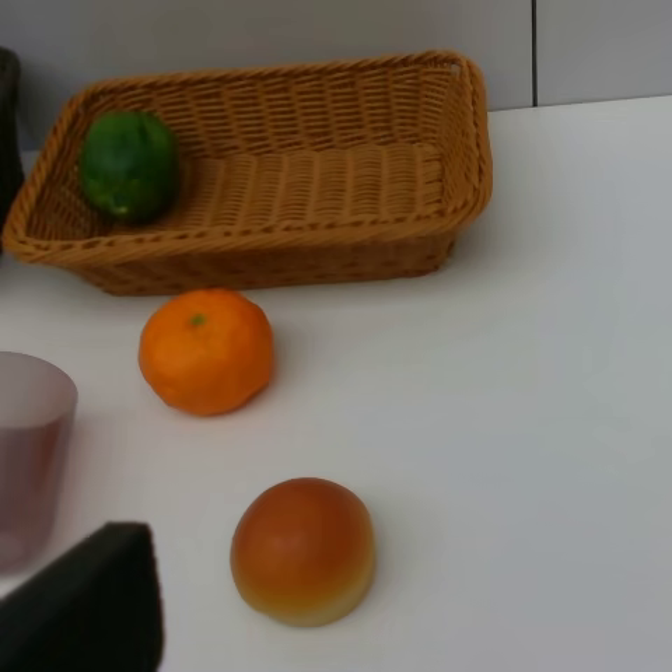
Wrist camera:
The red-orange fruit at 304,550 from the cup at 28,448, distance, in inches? I'd say 6.4in.
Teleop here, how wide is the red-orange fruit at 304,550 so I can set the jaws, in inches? Just about 2.6in.
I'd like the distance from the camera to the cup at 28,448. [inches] That's 16.8in.
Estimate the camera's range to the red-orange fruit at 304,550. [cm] Depth: 36.9cm.
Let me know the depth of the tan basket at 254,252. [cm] About 50.3cm.
